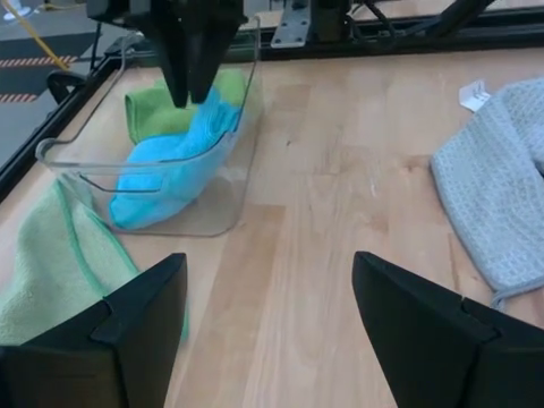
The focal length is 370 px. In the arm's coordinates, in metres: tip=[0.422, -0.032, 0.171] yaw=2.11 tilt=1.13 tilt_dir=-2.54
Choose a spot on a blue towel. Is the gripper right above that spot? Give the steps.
Blue towel: pixel (153, 194)
Spot straight below the gripper: below the image
Offset right in the image ≈ -0.108 m
Offset up in the image ≈ 0.182 m
Image right, in the arm's axes = (cos(yaw), sin(yaw)) = (cos(2.11), sin(2.11)) = (-0.513, 0.858)
Image up, in the arm's axes = (-sin(yaw), cos(yaw)) = (-0.858, -0.513)
Move = offset right × image right + offset up × image up = -0.108 × (-0.513, 0.858) + 0.182 × (-0.858, -0.513) = (-0.101, -0.186) m
Goal = tip + move = (0.422, -0.032) + (-0.101, -0.186) = (0.321, -0.218) m
Distance to move = √((-0.101)² + (-0.186)²) = 0.212 m
Lined up (within 0.02 m)? 0.212 ≥ 0.02, so no
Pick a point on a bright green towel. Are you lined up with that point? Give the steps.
Bright green towel: pixel (156, 119)
Spot straight below the gripper: below the image
Offset right in the image ≈ -0.124 m
Offset up in the image ≈ 0.307 m
Image right, in the arm's axes = (cos(yaw), sin(yaw)) = (cos(2.11), sin(2.11)) = (-0.513, 0.858)
Image up, in the arm's axes = (-sin(yaw), cos(yaw)) = (-0.858, -0.513)
Move = offset right × image right + offset up × image up = -0.124 × (-0.513, 0.858) + 0.307 × (-0.858, -0.513) = (-0.200, -0.264) m
Goal = tip + move = (0.422, -0.032) + (-0.200, -0.264) = (0.222, -0.296) m
Distance to move = √((-0.200)² + (-0.264)²) = 0.331 m
Lined up (within 0.02 m)? 0.331 ≥ 0.02, so no
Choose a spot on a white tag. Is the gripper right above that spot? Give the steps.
White tag: pixel (474, 95)
Spot straight below the gripper: below the image
Offset right in the image ≈ 0.234 m
Offset up in the image ≈ 0.309 m
Image right, in the arm's axes = (cos(yaw), sin(yaw)) = (cos(2.11), sin(2.11)) = (-0.513, 0.858)
Image up, in the arm's axes = (-sin(yaw), cos(yaw)) = (-0.858, -0.513)
Move = offset right × image right + offset up × image up = 0.234 × (-0.513, 0.858) + 0.309 × (-0.858, -0.513) = (-0.385, 0.042) m
Goal = tip + move = (0.422, -0.032) + (-0.385, 0.042) = (0.037, 0.010) m
Distance to move = √((-0.385)² + 0.042²) = 0.387 m
Lined up (within 0.02 m)? 0.387 ≥ 0.02, so no
